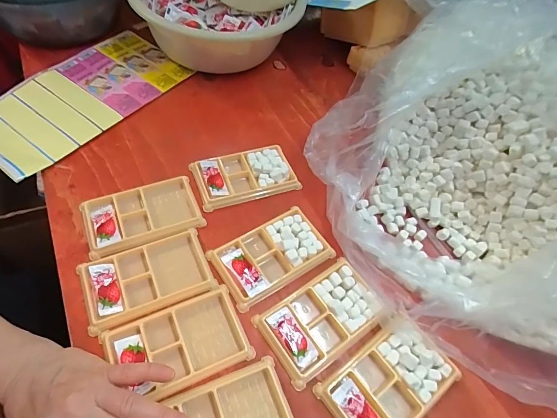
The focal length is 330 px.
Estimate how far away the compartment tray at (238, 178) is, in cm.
44.8
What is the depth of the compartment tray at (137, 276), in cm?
36.6
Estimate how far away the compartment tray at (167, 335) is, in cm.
33.6
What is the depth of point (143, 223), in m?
0.398
